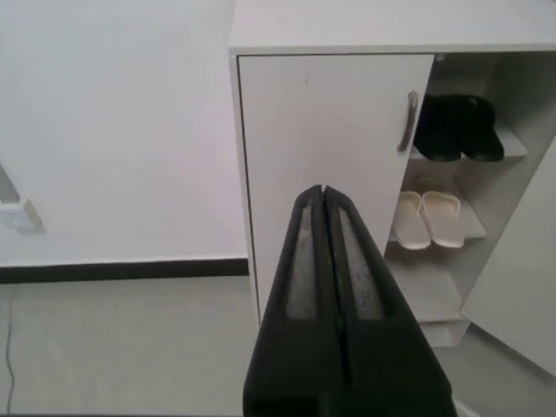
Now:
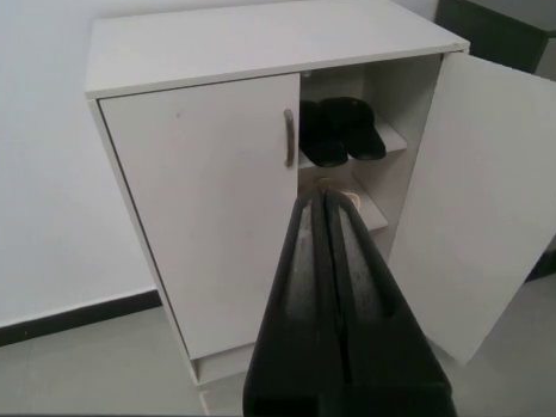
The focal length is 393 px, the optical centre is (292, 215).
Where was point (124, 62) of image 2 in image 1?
[265, 26]
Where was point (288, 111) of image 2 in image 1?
[413, 94]
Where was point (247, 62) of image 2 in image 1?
[383, 38]
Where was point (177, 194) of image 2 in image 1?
[287, 161]
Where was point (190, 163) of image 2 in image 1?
[306, 131]
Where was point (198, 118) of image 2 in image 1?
[324, 88]
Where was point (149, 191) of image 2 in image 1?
[263, 154]
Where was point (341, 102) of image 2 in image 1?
[461, 98]
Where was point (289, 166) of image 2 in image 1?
[401, 151]
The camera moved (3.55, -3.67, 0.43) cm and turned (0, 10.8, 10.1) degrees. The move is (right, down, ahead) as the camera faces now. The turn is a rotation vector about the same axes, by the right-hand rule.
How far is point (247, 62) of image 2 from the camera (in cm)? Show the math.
Match in image 1: (383, 38)
Lens distortion: small
Without the rotation = (383, 38) rotated by (0, -10.8, -10.1) degrees = (276, 35)
Shift in x = 276 - 247 = 29 px
Pixels from centre = 276 - 292 = -16 px
Depth = (focal length * move right - pixels from centre * move ahead) / shift = (393 * 3.55 - (-16) * 0.43) / 29 = (1395.15 - (-6.88)) / 29 = 1402.03 / 29 = 48.3 cm
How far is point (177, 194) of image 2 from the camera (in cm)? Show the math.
Match in image 1: (287, 161)
Lens distortion: small
Without the rotation = (287, 161) rotated by (0, -10.8, -10.1) degrees = (202, 168)
Shift in y = 168 - 194 = -26 px
Pixels from centre = 168 - 215 = -47 px
Depth = (focal length * move down - pixels from centre * move ahead) / shift = (393 * (-3.67) - (-47) * 0.43) / (-26) = (-1442.31 - (-20.21)) / (-26) = -1422.1 / (-26) = 54.7 cm
